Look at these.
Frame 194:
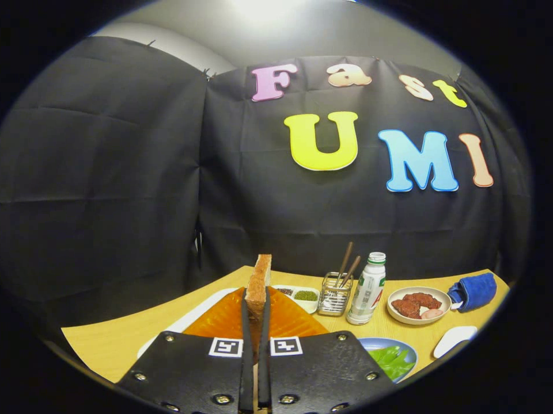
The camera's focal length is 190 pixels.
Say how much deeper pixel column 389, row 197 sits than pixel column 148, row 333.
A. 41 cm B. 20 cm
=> A
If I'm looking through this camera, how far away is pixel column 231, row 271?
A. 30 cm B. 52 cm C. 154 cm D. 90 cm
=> D
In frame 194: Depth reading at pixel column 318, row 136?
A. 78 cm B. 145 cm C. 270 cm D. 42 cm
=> A
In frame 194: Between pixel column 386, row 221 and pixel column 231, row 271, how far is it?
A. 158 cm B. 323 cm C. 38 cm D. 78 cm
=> D
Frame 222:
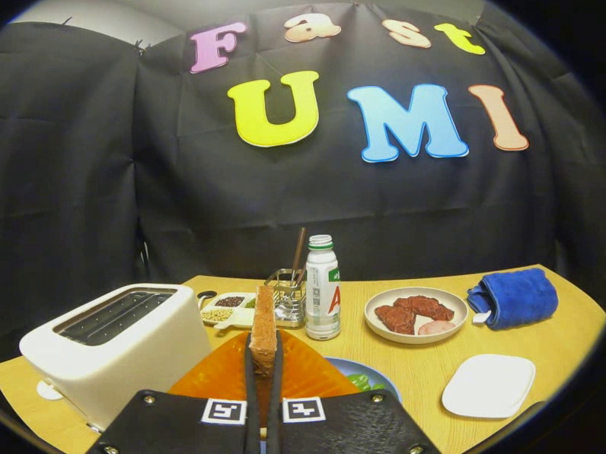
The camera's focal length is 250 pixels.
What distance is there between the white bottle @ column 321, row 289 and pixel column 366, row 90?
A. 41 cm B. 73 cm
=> B
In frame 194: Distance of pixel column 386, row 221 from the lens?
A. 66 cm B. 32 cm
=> A
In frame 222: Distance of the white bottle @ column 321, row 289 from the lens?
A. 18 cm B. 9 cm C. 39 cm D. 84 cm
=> C
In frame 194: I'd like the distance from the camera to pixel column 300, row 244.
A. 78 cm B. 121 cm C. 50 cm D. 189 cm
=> A
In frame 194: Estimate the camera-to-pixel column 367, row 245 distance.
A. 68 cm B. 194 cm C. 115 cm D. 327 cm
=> A
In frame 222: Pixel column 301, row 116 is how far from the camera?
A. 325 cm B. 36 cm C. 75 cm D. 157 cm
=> C
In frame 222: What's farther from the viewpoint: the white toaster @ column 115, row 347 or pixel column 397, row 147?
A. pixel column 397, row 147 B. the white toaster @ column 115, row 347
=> A
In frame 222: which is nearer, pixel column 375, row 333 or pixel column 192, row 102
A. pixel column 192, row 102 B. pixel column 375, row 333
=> B
